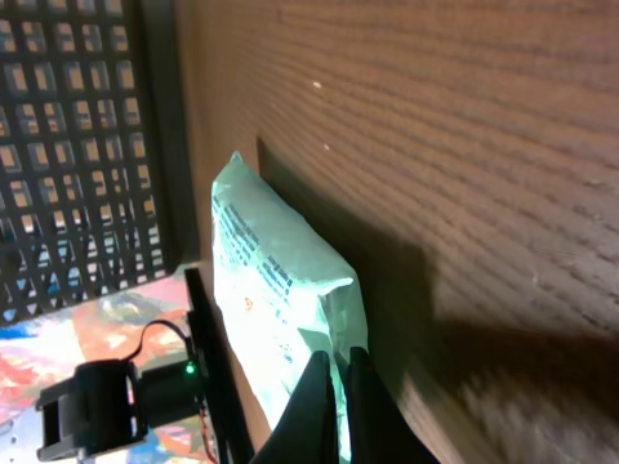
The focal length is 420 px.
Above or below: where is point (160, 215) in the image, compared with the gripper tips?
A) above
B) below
A)
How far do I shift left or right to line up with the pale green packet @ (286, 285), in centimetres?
left 1.1 cm
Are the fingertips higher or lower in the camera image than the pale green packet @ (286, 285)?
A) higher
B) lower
B)
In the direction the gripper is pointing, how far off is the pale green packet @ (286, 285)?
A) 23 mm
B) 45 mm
A)
